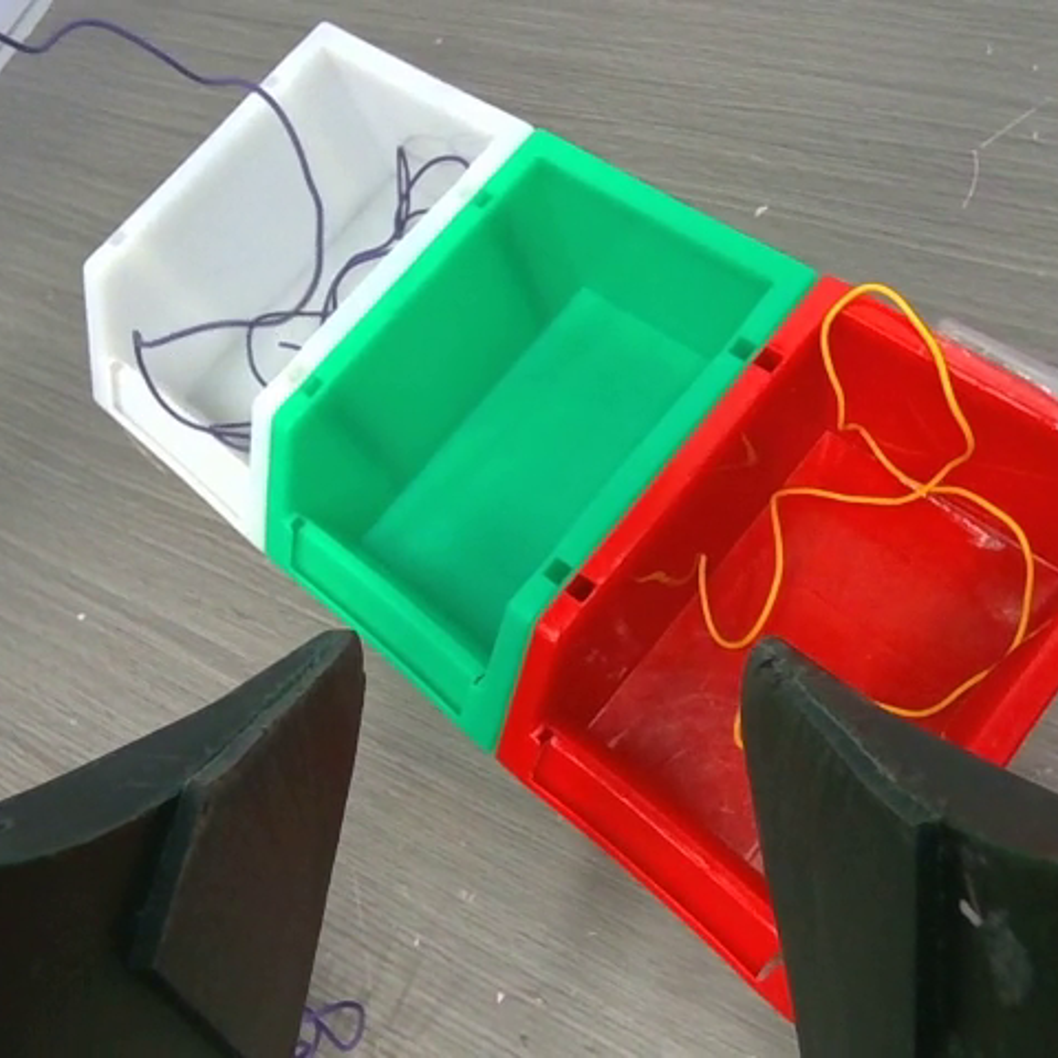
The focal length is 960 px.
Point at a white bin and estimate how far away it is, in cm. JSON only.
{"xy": [208, 258], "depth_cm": 40.1}
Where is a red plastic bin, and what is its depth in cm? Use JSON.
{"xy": [902, 574], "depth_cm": 32.9}
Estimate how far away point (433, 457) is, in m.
0.39
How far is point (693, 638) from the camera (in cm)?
33.8
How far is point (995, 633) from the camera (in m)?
0.32
